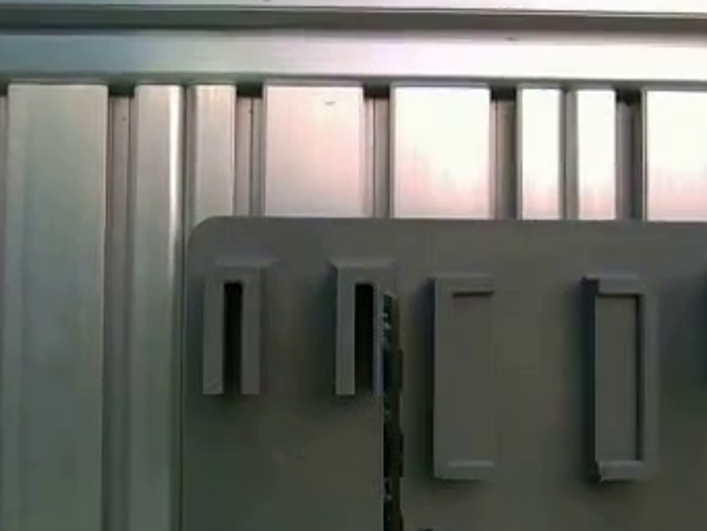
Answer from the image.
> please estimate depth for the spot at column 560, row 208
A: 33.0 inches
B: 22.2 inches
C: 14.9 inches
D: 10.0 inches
D
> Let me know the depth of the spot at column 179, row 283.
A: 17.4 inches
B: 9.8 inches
B
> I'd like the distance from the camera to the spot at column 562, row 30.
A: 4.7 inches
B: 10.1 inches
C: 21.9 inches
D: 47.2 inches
B
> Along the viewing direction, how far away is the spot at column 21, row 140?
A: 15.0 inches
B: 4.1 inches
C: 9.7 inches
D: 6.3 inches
C
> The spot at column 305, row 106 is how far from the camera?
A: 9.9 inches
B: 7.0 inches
A
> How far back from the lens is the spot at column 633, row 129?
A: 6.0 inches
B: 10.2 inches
B
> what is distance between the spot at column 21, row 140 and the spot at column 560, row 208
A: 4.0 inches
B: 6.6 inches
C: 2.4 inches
B
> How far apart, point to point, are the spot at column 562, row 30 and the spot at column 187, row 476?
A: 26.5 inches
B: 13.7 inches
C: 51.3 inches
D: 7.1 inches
D
